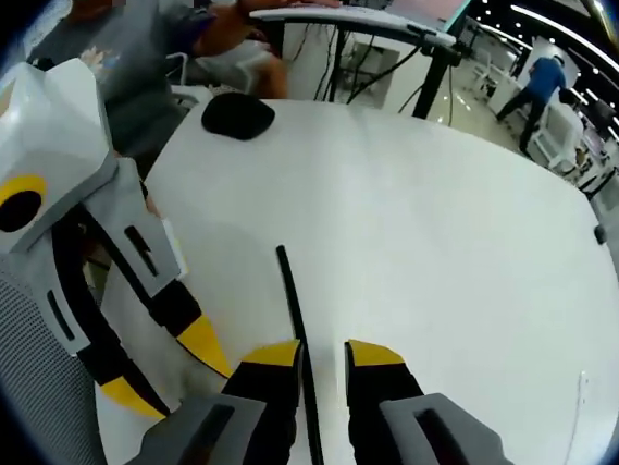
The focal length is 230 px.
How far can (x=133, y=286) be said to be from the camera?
9.2cm

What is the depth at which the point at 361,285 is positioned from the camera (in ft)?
0.567

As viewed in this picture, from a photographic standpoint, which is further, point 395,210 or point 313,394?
point 395,210

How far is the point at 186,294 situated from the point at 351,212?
0.154m

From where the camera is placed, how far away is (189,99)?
1.787 ft

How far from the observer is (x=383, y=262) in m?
0.184

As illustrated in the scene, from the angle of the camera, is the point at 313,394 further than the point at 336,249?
No

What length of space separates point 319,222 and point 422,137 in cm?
22.7

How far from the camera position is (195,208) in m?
0.197

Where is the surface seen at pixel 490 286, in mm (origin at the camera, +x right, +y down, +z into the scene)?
(183, 56, 177)

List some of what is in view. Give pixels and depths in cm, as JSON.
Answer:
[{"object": "white table", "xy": [446, 221], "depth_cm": 21.3}]

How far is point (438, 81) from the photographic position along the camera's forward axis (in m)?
0.334

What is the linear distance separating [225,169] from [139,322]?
0.171m

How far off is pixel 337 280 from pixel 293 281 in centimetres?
3.4

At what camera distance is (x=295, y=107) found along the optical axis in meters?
0.299

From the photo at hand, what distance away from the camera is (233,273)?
0.169 m

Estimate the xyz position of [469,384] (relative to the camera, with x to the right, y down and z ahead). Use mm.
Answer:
(135, 131, 127)

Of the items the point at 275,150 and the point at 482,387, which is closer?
the point at 482,387
